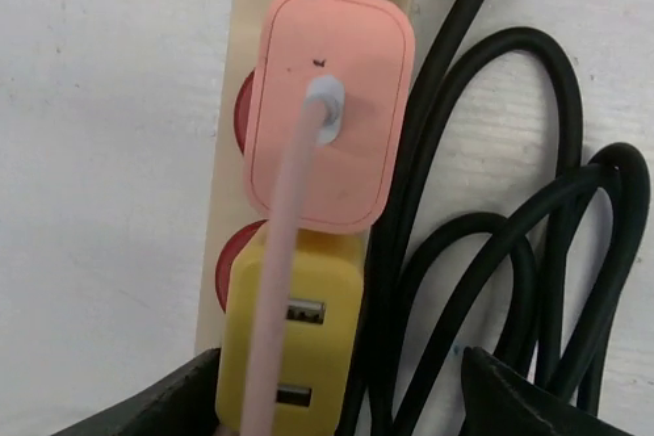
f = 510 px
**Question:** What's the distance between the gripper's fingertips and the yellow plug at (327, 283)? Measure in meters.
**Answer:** 0.057 m

